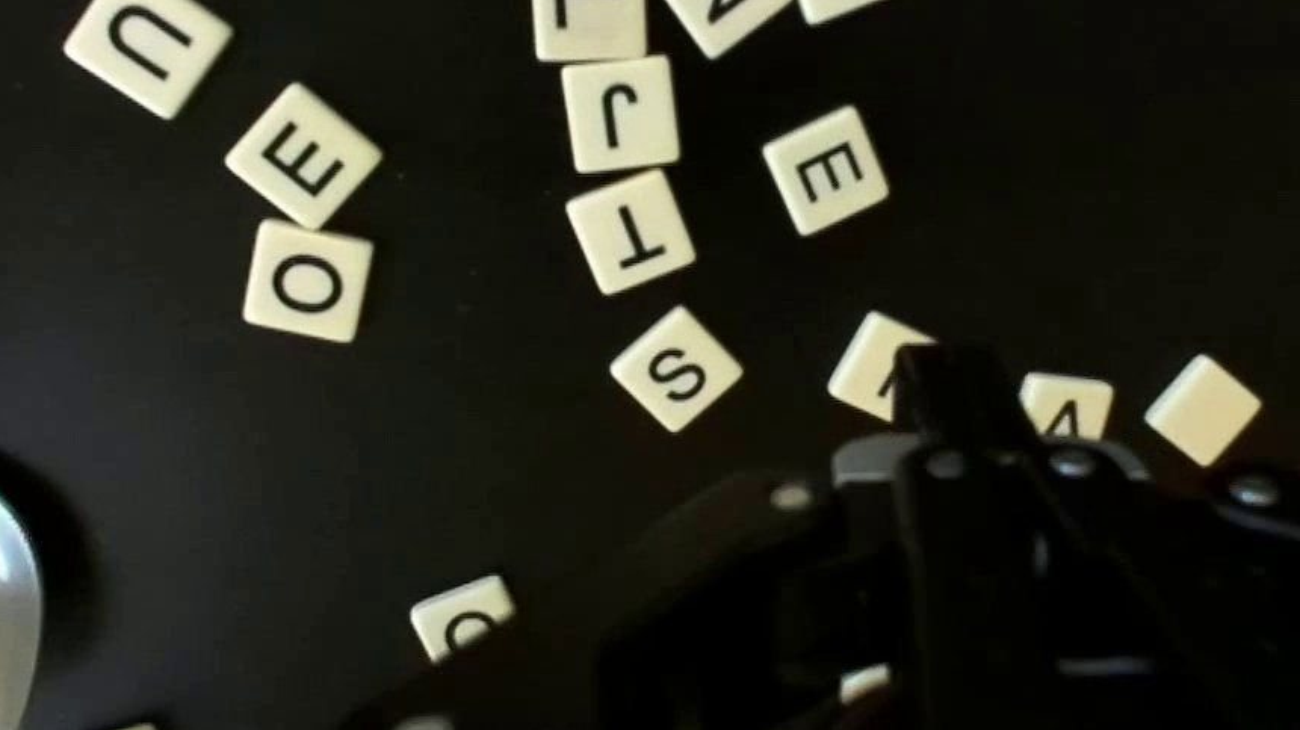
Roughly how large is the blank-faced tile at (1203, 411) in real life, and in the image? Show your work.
Physical span ≈ 1.9 cm
Opposite edges: (1174, 445), (1233, 376)
Span in the image = √((1233 − 1174)² + (445 − 376)²) = 91 px
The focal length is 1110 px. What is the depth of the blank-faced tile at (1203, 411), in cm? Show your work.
Distance from the camera = focal length × physical span / span in the image = 1110 × 1.9 / 91 = 23.2 cm
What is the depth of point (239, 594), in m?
0.212
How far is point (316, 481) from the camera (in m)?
0.208
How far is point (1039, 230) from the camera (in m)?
0.217
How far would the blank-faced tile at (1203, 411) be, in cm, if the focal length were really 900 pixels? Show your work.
Distance from the camera = focal length × physical span / span in the image = 900 × 1.9 / 91 = 18.8 cm
